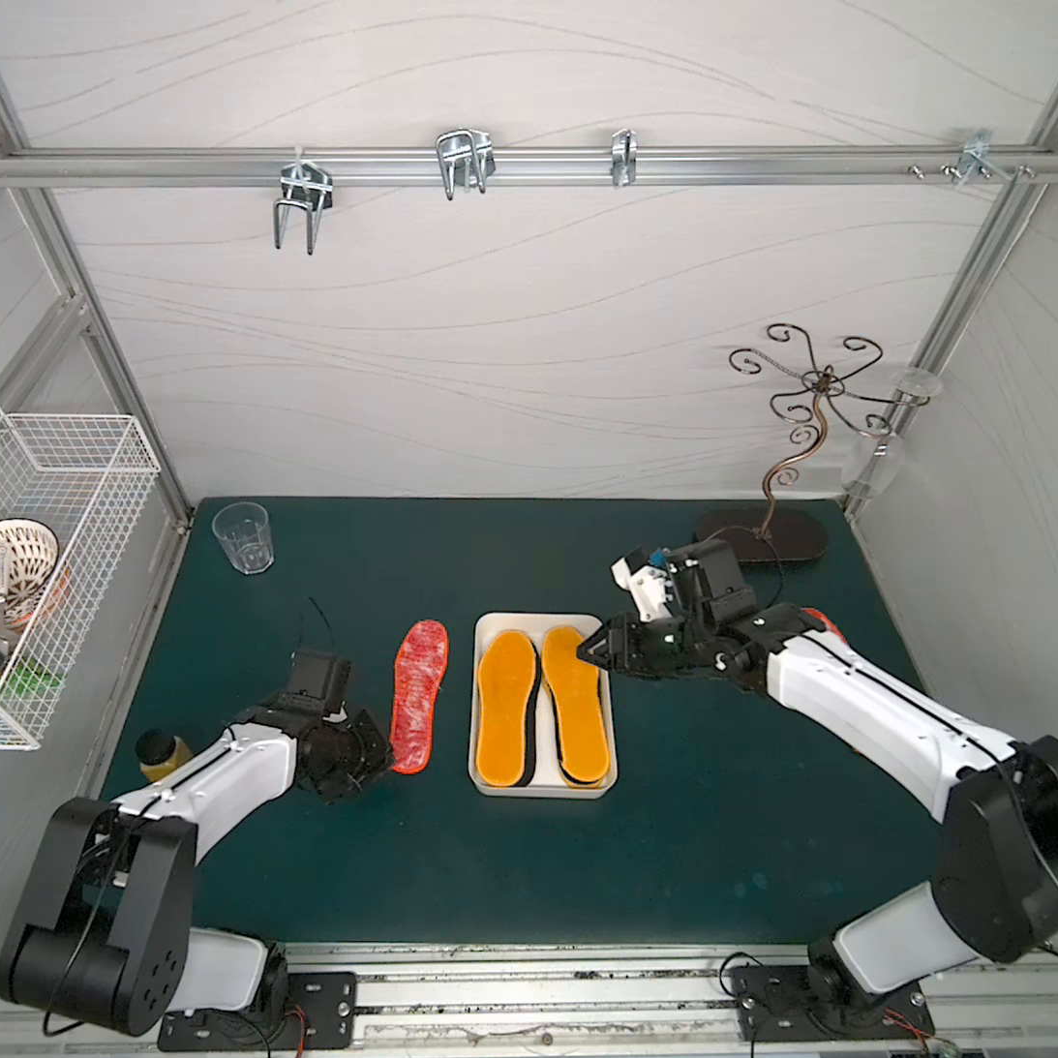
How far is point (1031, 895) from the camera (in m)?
0.450
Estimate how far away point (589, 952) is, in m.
0.813
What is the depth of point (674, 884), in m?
0.838
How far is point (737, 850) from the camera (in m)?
0.888
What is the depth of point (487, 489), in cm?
127.1
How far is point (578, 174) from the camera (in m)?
0.826
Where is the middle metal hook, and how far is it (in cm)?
(467, 159), 78.6 cm
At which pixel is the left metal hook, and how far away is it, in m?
(306, 184), 0.804 m
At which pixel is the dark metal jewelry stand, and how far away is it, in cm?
(761, 536), 118.1 cm
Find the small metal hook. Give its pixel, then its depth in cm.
(623, 172), 80.0 cm
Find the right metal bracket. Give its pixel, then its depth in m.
(978, 155), 0.783 m
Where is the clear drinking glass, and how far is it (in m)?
(243, 529), 1.149 m
